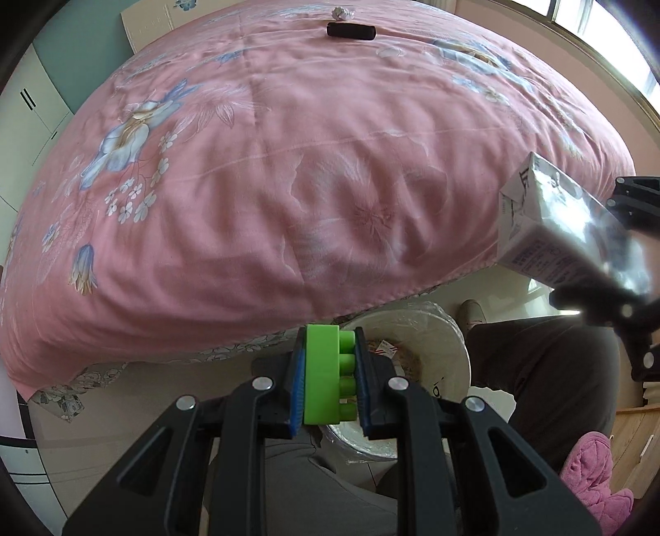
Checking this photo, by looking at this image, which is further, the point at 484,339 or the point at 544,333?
the point at 484,339

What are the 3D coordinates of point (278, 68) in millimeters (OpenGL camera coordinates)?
(-76, 286, -260)

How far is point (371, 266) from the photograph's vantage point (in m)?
0.226

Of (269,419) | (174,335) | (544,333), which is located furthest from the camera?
(544,333)

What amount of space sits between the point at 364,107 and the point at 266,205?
13.3cm

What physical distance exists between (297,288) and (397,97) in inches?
8.49

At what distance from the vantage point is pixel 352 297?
0.262m

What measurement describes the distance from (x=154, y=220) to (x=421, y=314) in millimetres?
376

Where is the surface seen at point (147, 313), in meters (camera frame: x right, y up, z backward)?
(-0.167, -0.036, -0.180)

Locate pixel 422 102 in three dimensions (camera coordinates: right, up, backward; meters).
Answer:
(0.092, 0.175, -0.203)

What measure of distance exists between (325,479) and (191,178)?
0.348m

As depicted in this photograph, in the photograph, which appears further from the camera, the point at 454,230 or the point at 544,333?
the point at 544,333

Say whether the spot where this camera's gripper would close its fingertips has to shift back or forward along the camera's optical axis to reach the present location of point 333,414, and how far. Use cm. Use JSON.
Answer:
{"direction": "back", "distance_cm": 4.1}

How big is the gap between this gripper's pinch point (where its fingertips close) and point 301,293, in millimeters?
97

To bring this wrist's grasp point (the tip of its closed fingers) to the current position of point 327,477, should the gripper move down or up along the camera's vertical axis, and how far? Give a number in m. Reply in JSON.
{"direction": "down", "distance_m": 0.211}

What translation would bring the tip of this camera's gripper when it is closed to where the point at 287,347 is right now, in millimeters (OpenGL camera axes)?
(-124, -165, -529)

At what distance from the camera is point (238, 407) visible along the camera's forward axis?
66 mm

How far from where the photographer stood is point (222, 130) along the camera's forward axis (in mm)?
199

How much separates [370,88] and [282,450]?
43.2 centimetres

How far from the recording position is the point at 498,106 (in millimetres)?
206

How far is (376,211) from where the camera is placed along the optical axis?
198mm

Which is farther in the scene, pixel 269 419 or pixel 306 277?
pixel 306 277

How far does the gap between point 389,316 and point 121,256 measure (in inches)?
14.58

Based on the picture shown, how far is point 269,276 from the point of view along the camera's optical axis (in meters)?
0.199

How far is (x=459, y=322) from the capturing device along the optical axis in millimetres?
634

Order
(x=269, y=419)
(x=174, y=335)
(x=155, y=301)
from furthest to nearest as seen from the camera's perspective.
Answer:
(x=174, y=335) → (x=155, y=301) → (x=269, y=419)

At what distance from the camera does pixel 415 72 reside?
231 mm
